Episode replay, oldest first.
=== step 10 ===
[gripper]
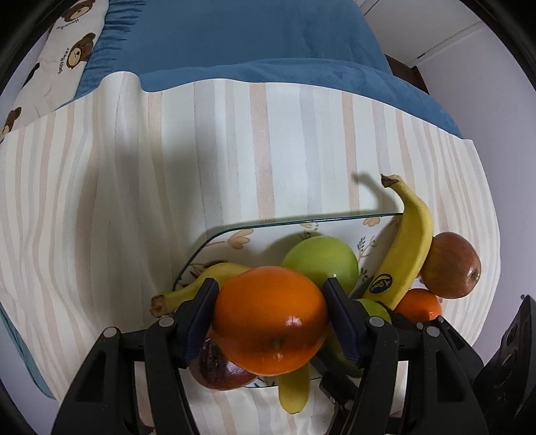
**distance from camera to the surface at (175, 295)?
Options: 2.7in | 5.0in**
5.0in

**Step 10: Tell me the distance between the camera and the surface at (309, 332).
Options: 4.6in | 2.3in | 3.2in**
3.2in

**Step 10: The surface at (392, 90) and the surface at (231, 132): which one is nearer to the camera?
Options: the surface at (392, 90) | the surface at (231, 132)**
the surface at (231, 132)

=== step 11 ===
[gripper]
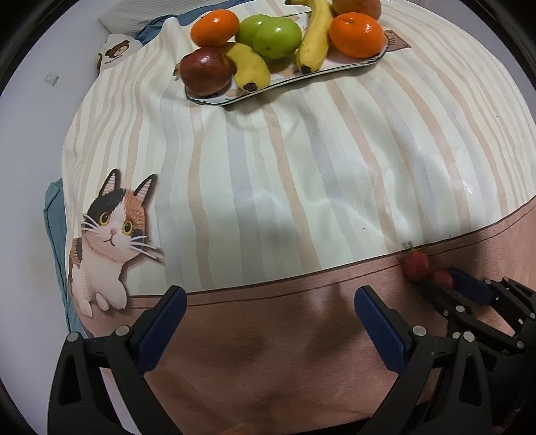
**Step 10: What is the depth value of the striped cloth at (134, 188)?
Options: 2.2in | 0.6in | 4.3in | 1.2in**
4.3in

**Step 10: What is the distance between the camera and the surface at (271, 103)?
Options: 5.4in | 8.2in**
5.4in

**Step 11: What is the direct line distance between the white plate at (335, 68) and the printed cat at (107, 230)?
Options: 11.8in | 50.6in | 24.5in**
11.8in

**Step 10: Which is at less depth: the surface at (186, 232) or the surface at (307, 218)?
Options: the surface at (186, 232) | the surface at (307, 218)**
the surface at (186, 232)

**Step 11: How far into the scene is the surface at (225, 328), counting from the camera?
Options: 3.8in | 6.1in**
6.1in

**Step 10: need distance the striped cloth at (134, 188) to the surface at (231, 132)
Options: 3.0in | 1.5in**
3.0in

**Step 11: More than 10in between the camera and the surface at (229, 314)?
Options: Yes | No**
No

